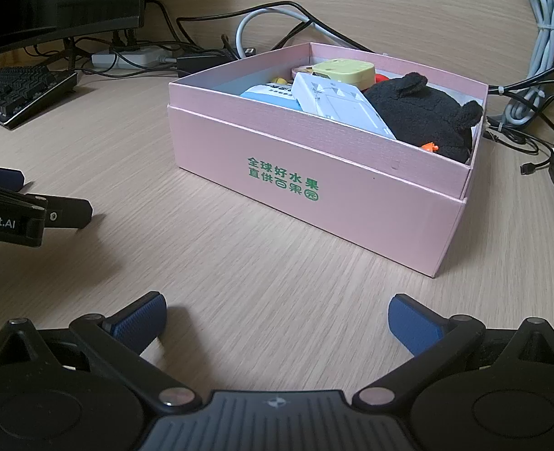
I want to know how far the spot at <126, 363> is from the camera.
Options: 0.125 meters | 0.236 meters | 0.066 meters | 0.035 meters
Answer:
0.066 meters
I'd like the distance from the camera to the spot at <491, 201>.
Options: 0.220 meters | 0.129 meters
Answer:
0.220 meters
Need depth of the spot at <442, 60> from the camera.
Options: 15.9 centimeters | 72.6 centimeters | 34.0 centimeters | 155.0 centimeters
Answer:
34.0 centimeters
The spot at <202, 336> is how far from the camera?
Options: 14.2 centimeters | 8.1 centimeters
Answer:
14.2 centimeters
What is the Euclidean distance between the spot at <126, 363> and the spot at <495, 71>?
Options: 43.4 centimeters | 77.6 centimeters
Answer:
43.4 centimeters
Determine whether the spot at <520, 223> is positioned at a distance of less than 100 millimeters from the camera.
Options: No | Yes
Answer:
No
